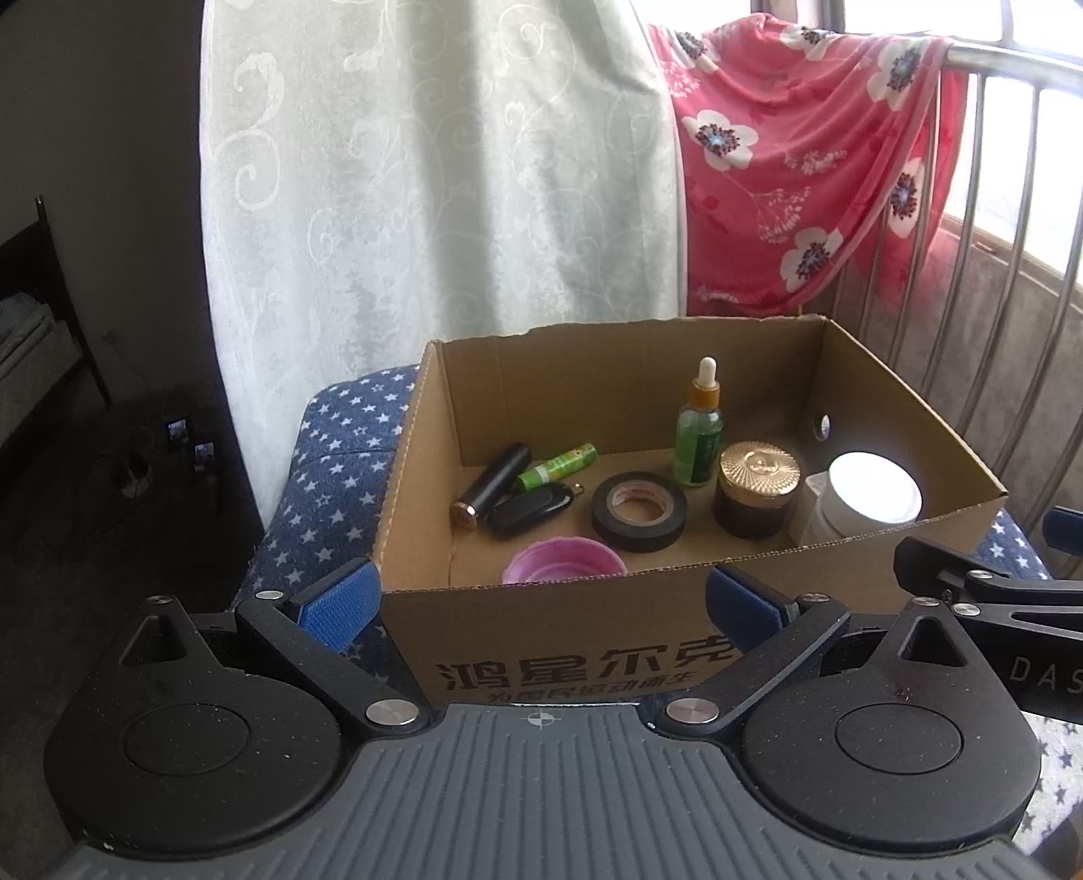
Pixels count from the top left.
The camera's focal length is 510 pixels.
If this photo were printed as a transparency, would the gold-lidded jar appear on the left or right when viewed face-up?
Options: left | right
right
If this photo were printed on thin paper, held up to a light and viewed from the back, on which side would the gold-lidded jar be: left or right?
Options: right | left
left
